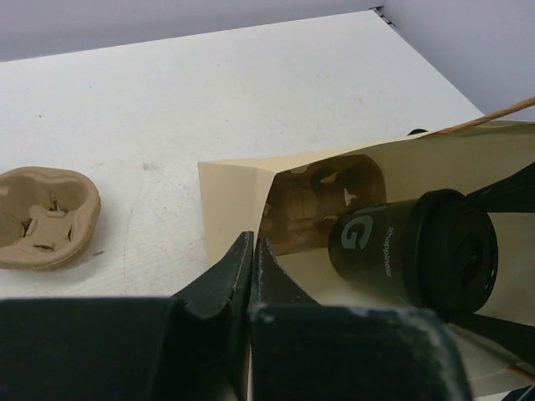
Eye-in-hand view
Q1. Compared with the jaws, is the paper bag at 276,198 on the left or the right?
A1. Right

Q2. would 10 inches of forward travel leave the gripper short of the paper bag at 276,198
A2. No

